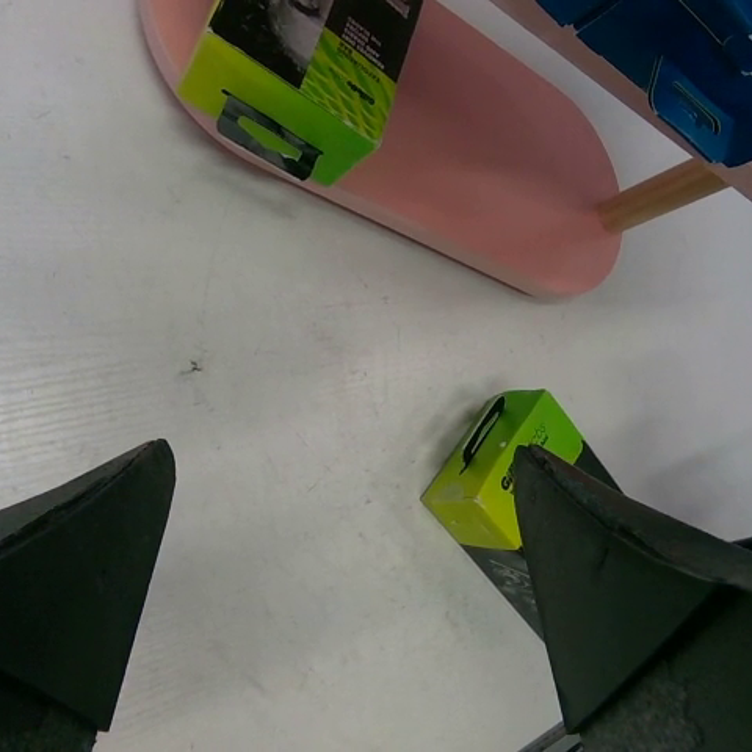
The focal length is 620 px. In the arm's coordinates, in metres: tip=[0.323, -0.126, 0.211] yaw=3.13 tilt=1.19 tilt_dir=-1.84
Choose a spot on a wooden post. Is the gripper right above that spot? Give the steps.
Wooden post: at (685, 184)
Going straight down, the gripper lands at: (153, 488)
Offset right in the picture ≈ 0.323 m
Offset up in the picture ≈ 0.224 m
Picture right, in the arm's axes = (cos(yaw), sin(yaw)) = (cos(3.13), sin(3.13)) = (-1.000, 0.012)
Picture up, in the arm's axes = (-sin(yaw), cos(yaw)) = (-0.012, -1.000)
Move = offset right × picture right + offset up × picture up = 0.323 × (-1.000, 0.012) + 0.224 × (-0.012, -1.000) = (-0.326, -0.220) m
Target = tip + move = (0.323, -0.126) + (-0.326, -0.220) = (-0.003, -0.346) m
Distance to move = √((-0.326)² + (-0.220)²) = 0.393 m
Lined up (within 0.02 m)? 0.393 ≥ 0.02, so no
